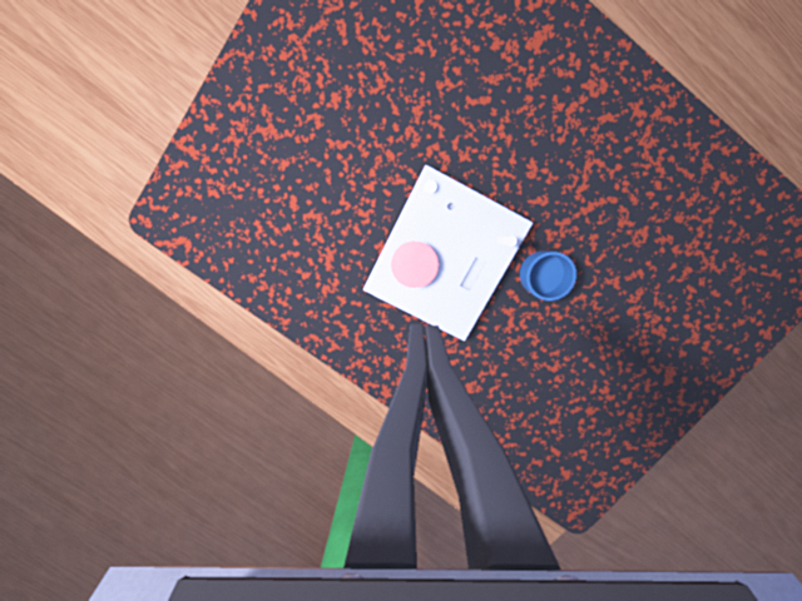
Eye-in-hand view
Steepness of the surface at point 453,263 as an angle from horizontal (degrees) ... 0°
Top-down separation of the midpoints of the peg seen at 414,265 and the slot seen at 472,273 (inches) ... 2 inches
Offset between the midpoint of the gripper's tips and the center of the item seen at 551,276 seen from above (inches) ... 5 inches
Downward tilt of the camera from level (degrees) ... 78°
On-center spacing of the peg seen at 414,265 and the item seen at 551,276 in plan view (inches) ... 5 inches
